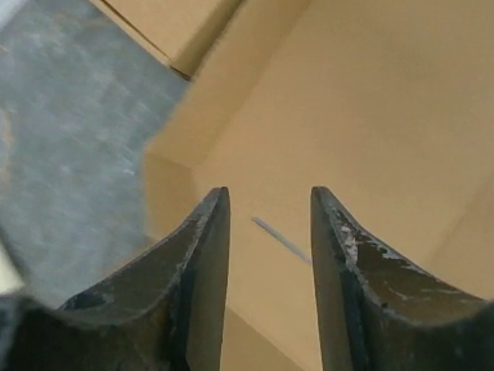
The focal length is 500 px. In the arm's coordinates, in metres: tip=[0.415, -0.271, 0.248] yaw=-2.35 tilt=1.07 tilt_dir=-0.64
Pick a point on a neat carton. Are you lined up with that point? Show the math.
Neat carton: pixel (488, 121)
Where the gripper would land if lowered straight down: (344, 211)
Offset right in the image ~ 0.102 m
Offset up in the image ~ 0.060 m
Image right, in the arm's axes = (cos(yaw), sin(yaw)) = (cos(-2.35), sin(-2.35)) = (-0.703, -0.711)
Image up, in the arm's axes = (-sin(yaw), cos(yaw)) = (0.711, -0.703)
Move = offset right * image right + offset up * image up = 0.102 * (-0.703, -0.711) + 0.060 * (0.711, -0.703) = (-0.029, -0.115) m
Goal = tip + move = (0.415, -0.271) + (-0.029, -0.115) = (0.386, -0.386) m
Distance to move = sqrt((-0.029)**2 + (-0.115)**2) = 0.119 m
Lined up (within 0.02 m)? 0.119 >= 0.02, so no
